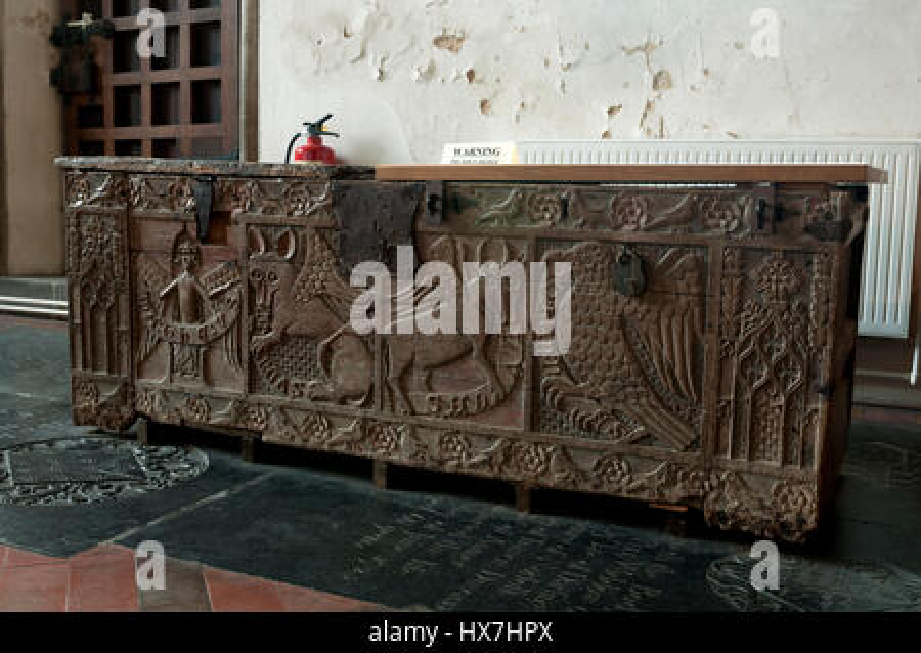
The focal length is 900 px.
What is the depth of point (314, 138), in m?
5.06
